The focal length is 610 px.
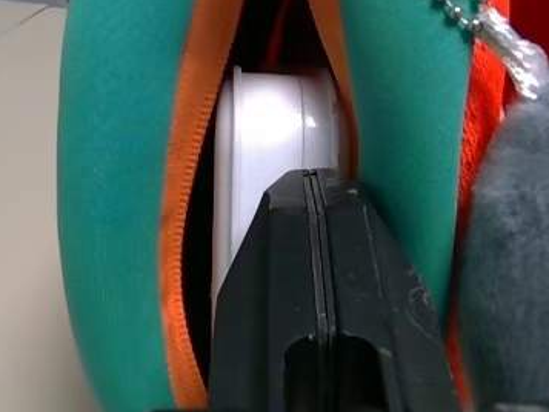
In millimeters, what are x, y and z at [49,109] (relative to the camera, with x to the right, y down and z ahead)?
(-190, -82, 507)

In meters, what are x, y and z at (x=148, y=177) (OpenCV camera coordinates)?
(-0.024, -0.006, 0.117)

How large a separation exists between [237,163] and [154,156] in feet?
0.053

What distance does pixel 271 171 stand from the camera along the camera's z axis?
11.8cm

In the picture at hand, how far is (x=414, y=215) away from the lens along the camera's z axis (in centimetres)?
10.8

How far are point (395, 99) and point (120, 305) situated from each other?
67 millimetres

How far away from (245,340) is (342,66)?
0.057 metres

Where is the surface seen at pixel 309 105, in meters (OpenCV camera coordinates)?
(0.008, -0.021, 0.125)

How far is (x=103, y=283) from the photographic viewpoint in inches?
4.79

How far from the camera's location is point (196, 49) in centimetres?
11.3

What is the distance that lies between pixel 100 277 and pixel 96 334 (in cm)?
1.2

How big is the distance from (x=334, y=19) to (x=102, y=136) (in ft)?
0.161

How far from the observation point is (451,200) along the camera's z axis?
4.21 inches

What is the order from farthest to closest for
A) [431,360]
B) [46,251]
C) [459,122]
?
[46,251]
[459,122]
[431,360]

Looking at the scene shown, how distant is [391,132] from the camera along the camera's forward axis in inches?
4.21

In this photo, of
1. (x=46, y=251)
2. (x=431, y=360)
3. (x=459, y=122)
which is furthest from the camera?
(x=46, y=251)

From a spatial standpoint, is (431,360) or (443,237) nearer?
(431,360)

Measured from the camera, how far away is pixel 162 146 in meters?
0.116

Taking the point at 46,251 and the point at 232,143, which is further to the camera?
the point at 46,251

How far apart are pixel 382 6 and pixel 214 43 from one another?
0.106 ft

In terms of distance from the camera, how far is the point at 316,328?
78 millimetres

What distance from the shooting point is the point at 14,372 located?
28.5cm

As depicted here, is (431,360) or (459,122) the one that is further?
(459,122)
